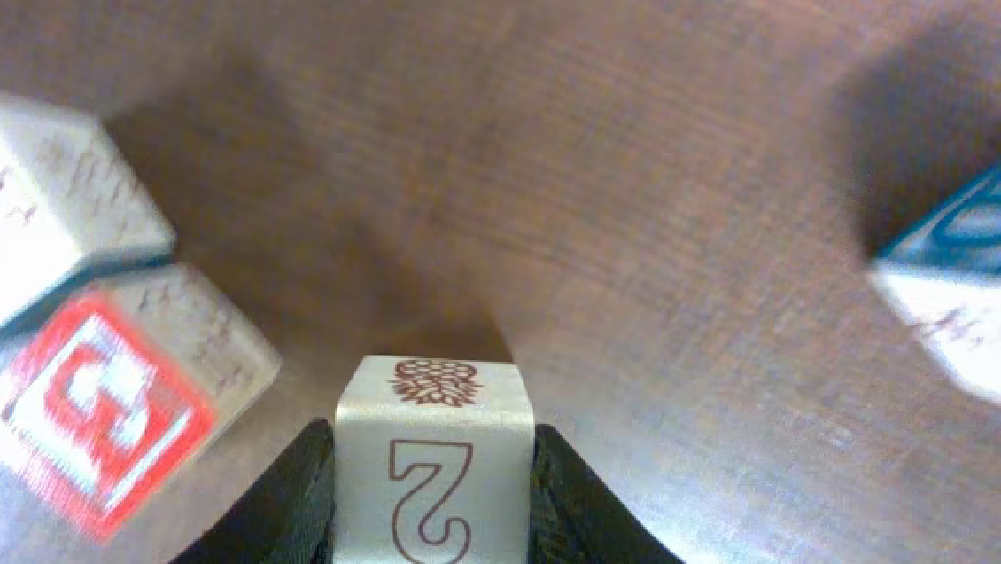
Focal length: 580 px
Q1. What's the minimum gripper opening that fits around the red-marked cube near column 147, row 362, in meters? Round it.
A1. 0.03 m

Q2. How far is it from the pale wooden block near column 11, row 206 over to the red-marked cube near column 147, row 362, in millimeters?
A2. 31 mm

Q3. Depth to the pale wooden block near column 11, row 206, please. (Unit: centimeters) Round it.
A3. 8 cm

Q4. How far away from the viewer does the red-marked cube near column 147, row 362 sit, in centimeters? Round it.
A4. 8 cm

